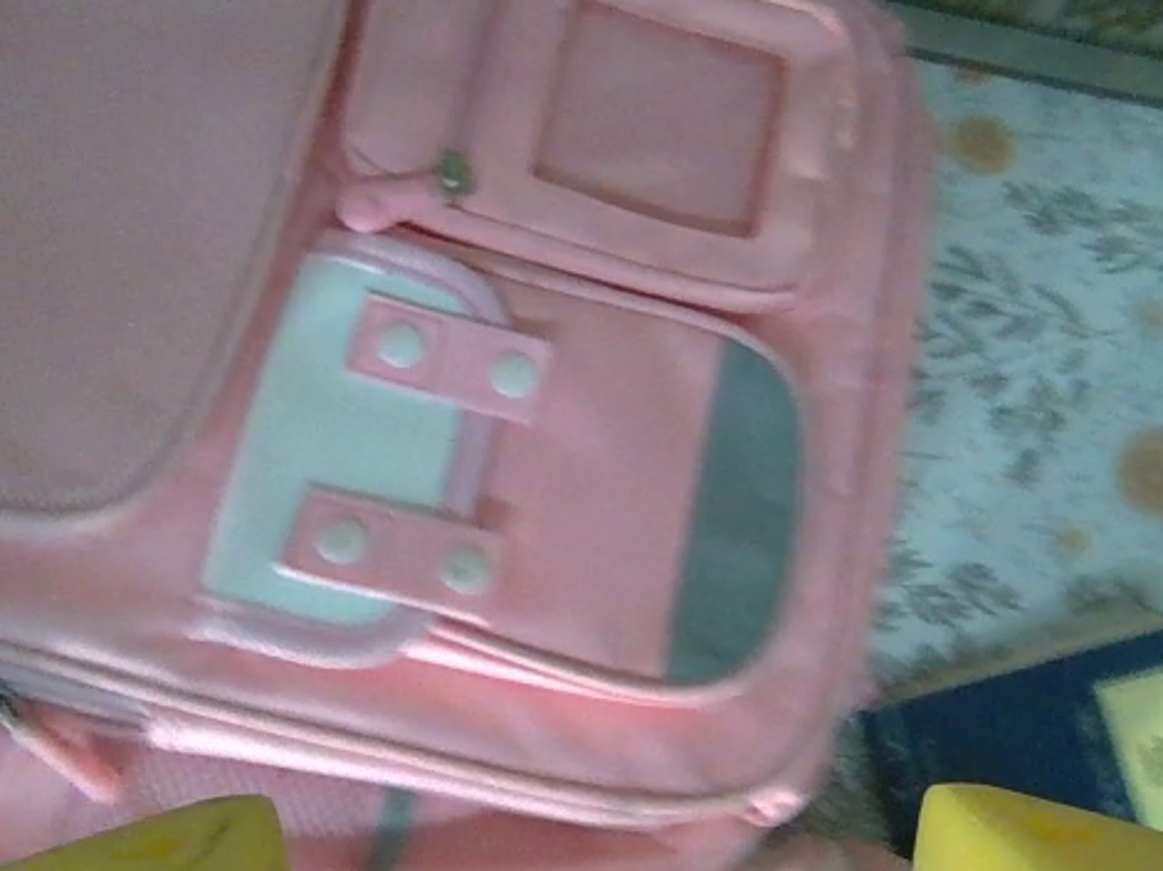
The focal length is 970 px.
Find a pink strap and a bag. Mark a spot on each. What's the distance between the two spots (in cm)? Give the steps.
Pink strap: pixel (453, 359), depth ≈ 26.2 cm
Bag: pixel (354, 299), depth ≈ 26.2 cm
Offset across the image ≈ 3.2 cm
Depth offset = 26.2 - 26.2 = 0.0 cm
Straight-line distance = √(offset across the image² + depth offset²) = √(3.2² + 0.0²) = 3.2 cm
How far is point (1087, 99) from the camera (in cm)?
43.0
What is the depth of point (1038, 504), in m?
0.39
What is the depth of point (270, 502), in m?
0.25
